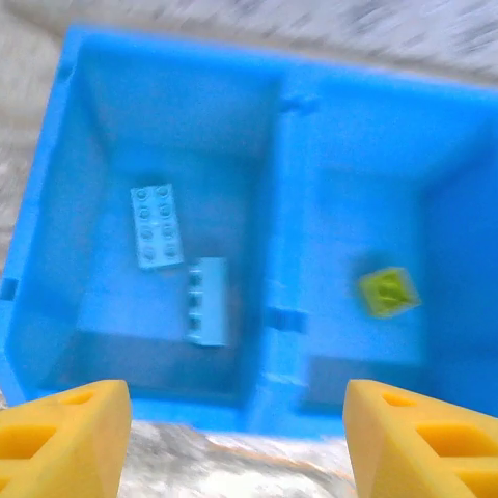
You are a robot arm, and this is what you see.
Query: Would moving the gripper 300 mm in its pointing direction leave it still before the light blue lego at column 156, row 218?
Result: no
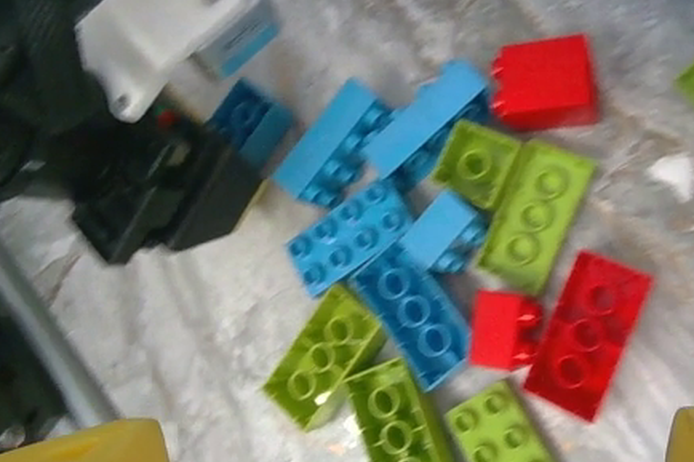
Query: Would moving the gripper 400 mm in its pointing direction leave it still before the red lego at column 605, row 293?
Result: no
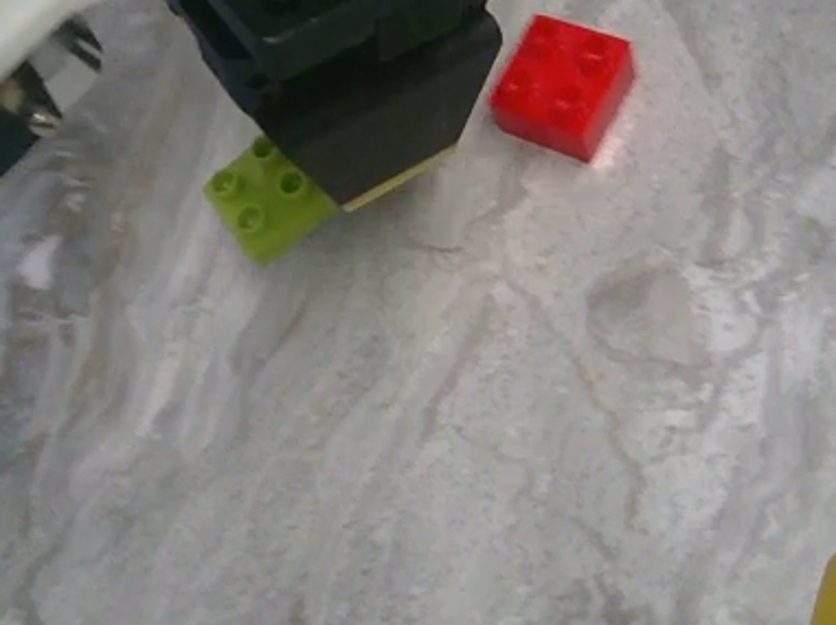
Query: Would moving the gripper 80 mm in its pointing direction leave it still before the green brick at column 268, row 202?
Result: yes
